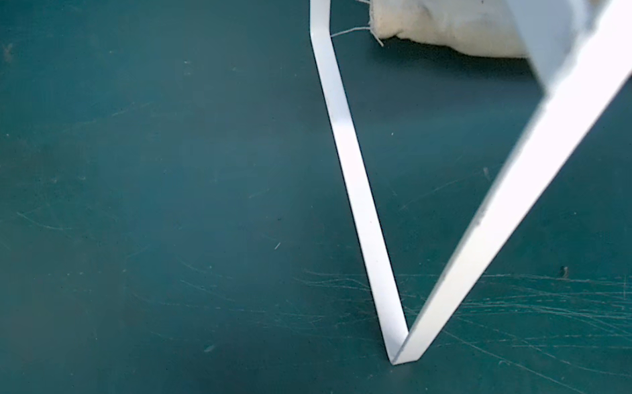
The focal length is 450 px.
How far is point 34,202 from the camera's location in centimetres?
22.9

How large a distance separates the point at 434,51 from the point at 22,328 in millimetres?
258

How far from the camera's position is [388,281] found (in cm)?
21.2

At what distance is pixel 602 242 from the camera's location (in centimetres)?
22.5

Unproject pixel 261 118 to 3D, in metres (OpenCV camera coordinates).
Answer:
(-0.030, -0.037, 0.257)

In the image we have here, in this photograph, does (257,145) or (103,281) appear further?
(257,145)

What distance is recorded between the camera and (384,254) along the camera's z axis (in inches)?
8.60

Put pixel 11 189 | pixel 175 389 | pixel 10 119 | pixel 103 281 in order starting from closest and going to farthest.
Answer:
pixel 175 389 → pixel 103 281 → pixel 11 189 → pixel 10 119

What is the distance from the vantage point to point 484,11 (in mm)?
274

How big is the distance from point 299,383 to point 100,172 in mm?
146

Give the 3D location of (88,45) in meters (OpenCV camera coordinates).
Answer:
(-0.134, -0.080, 0.281)

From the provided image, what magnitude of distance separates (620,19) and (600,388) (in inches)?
7.12

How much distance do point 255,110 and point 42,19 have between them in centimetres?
14.5

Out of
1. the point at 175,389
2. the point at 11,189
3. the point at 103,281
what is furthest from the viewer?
the point at 11,189

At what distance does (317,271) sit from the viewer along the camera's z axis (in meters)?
0.214

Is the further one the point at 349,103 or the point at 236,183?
the point at 349,103

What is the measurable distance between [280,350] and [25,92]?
200 millimetres

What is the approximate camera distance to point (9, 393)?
182 millimetres

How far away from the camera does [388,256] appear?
0.218m

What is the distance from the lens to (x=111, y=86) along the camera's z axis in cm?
26.6

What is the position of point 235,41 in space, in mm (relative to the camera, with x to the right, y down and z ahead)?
(-48, -82, 284)

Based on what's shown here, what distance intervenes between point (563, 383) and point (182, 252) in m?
0.184

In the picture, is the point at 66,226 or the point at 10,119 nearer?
the point at 66,226
